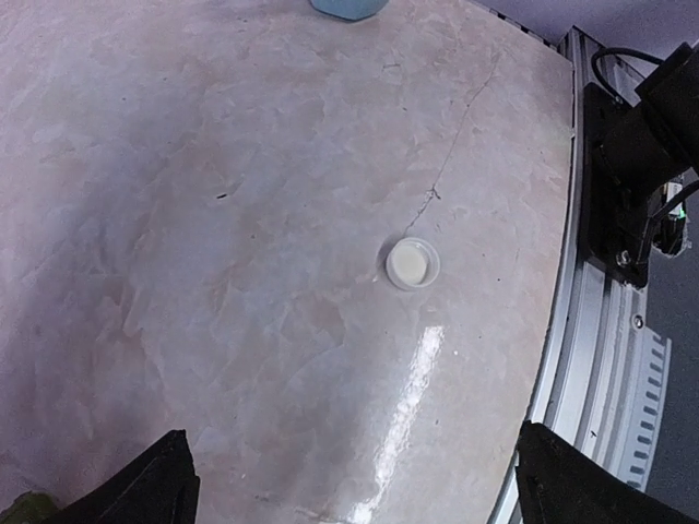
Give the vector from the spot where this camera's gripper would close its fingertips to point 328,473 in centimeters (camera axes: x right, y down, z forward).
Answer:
(-1.2, 4.7, 6.7)

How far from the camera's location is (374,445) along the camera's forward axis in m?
0.170

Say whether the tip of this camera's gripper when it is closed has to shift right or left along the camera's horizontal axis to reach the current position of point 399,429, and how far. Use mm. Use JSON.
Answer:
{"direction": "right", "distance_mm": 22}

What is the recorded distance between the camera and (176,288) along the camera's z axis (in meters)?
0.174

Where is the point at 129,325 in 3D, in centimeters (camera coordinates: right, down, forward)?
(-10.6, 3.0, 16.3)

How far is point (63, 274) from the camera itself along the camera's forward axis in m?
0.162

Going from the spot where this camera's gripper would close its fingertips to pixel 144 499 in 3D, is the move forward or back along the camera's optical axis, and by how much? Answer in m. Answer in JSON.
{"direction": "back", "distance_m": 0.027}

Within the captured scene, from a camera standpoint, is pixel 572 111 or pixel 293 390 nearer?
pixel 293 390

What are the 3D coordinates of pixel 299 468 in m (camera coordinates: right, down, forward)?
(-0.023, 0.095, 0.160)

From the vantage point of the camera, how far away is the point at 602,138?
10.14 inches

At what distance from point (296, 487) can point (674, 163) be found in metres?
0.306

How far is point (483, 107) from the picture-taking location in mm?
256

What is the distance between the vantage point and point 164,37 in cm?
22.2

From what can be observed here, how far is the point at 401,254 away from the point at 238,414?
115 mm

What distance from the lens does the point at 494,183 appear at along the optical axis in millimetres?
233

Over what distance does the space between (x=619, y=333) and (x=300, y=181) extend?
0.754 feet

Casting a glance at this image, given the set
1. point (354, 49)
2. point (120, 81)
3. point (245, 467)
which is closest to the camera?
point (245, 467)

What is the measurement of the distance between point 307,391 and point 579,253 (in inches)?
7.75

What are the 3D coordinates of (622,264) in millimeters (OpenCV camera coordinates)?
(189, 1, 224)

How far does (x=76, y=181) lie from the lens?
0.585 feet

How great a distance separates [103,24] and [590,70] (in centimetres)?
45.8

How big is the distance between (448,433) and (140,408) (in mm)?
150

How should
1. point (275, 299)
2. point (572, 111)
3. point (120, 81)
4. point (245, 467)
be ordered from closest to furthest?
point (245, 467)
point (275, 299)
point (120, 81)
point (572, 111)

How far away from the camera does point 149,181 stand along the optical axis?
188 millimetres

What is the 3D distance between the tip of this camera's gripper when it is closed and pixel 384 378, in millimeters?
89

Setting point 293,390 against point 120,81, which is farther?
point 120,81

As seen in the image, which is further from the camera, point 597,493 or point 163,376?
point 163,376
